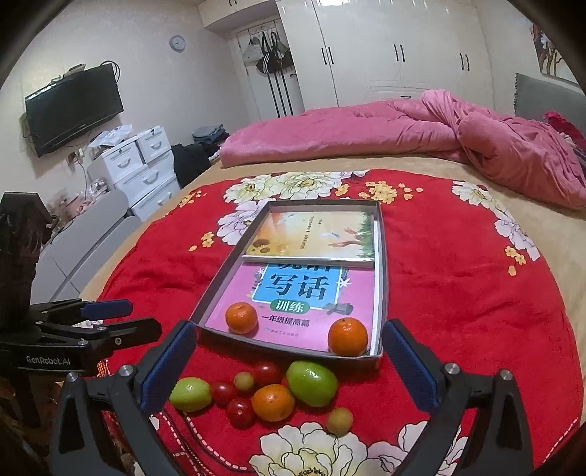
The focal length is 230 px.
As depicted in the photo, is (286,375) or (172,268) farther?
(172,268)

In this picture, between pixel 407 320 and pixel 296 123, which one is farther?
pixel 296 123

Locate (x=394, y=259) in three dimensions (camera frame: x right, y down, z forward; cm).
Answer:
(15.2, 0.4, 30.5)

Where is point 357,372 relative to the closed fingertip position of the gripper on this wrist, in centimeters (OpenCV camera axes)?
(6.7, 8.3, 7.3)

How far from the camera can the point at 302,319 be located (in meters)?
0.264

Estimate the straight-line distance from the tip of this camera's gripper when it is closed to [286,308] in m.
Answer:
0.156

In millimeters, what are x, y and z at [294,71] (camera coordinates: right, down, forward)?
(52, -2607, 2383)

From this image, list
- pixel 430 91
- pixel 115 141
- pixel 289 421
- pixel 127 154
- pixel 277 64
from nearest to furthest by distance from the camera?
1. pixel 289 421
2. pixel 430 91
3. pixel 115 141
4. pixel 127 154
5. pixel 277 64

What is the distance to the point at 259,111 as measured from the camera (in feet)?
9.673

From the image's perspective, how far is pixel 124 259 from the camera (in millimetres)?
453

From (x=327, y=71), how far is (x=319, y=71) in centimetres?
8.7

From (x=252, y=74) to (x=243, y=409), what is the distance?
3739 millimetres

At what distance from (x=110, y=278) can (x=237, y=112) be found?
10.075 ft

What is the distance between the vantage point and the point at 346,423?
0.508 ft

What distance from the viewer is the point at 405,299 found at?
0.250 meters

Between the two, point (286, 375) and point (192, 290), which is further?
point (192, 290)

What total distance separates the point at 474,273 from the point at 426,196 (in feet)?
0.701

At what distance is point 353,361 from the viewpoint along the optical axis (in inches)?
7.38

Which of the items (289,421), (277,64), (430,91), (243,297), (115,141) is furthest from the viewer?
(277,64)

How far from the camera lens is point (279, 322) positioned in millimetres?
267

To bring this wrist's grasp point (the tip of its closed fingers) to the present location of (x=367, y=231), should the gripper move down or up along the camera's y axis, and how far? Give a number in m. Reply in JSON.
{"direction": "up", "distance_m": 0.079}

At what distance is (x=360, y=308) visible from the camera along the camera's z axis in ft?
0.852

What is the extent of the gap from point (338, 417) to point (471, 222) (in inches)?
14.94

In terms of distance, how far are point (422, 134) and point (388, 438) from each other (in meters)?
0.797

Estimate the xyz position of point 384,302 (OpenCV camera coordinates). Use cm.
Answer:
(10.5, 5.2, 23.4)

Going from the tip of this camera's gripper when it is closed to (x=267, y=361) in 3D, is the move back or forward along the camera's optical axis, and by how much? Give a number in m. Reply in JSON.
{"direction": "forward", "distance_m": 0.088}

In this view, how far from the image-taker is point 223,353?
246 millimetres
